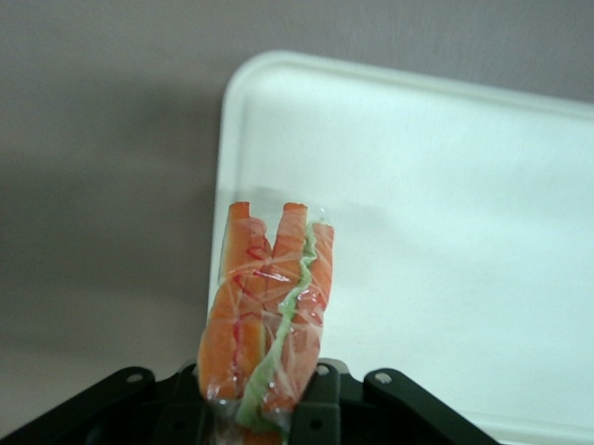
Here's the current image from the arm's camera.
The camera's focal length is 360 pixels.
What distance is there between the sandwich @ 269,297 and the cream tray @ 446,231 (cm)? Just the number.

16.5

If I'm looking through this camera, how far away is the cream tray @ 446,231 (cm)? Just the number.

24.4

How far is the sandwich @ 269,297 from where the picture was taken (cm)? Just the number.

12.2

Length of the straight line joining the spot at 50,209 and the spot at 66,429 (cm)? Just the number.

20.3

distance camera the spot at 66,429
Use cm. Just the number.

9.0

